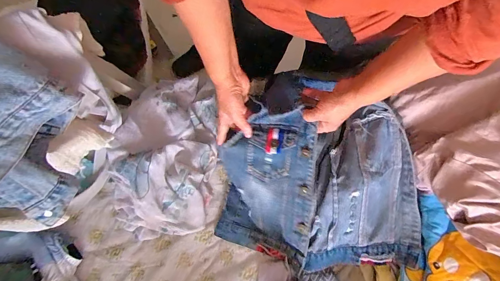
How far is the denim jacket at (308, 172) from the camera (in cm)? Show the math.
Opposite edges: (215, 228), (420, 226)
Actual size ≈ 38.5 cm
Apparent size = √((420 − 215)² + (228 − 226)²) = 205 px
Focal length ≈ 280 px
Distance from the camera = focal length × actual size ÷ apparent size = 280 × 38.5 ÷ 205 = 52.6 cm
